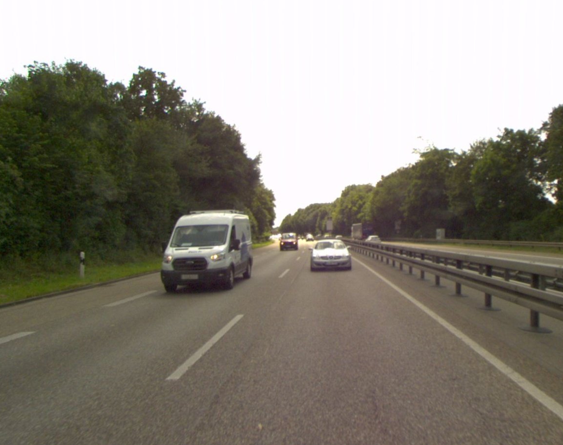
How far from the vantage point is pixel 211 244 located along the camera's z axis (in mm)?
15197

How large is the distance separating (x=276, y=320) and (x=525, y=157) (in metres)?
43.0

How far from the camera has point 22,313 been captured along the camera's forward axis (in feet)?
38.7

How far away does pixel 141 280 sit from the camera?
1979 centimetres

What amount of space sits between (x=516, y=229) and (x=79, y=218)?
3777 cm

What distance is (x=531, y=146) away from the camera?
42.9 m

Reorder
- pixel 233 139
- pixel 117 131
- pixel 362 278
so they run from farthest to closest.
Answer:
1. pixel 233 139
2. pixel 117 131
3. pixel 362 278

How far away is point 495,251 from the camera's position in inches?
1460

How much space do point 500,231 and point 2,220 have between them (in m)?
44.4

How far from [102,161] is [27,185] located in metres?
7.02

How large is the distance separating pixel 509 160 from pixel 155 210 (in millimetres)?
35335

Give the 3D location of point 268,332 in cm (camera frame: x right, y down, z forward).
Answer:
(-17, 193, 782)

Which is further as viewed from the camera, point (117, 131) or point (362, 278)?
point (117, 131)

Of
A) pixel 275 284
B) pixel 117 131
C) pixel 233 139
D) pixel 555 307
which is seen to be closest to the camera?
pixel 555 307

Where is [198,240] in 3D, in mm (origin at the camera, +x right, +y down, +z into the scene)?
(-2605, 625, 15174)

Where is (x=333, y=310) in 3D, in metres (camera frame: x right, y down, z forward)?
(1.23, 1.98, 9.82)

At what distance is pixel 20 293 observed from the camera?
14383 millimetres

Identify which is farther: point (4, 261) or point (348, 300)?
point (4, 261)

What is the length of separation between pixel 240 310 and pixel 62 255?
44.7 ft

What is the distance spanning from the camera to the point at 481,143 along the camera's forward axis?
5179 centimetres

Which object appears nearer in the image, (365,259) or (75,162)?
(75,162)

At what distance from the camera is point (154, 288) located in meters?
16.0

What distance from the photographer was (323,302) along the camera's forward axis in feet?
36.3
